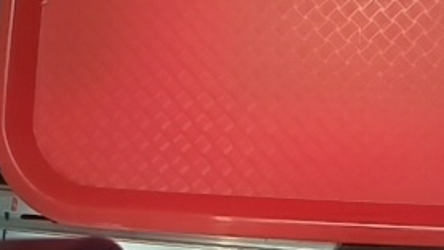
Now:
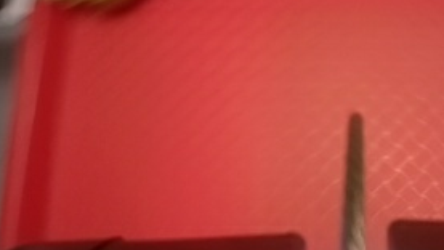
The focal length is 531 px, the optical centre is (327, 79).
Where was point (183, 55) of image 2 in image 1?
out of view
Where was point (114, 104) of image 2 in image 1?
out of view
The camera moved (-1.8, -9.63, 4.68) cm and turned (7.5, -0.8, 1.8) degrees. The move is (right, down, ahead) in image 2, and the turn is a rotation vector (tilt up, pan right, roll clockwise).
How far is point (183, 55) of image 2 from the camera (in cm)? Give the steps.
In image 1: out of view, so can't triangulate
Depth by eye ≈ 26.9 cm
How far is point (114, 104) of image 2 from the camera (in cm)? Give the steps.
In image 1: out of view, so can't triangulate
Depth by eye ≈ 26.5 cm
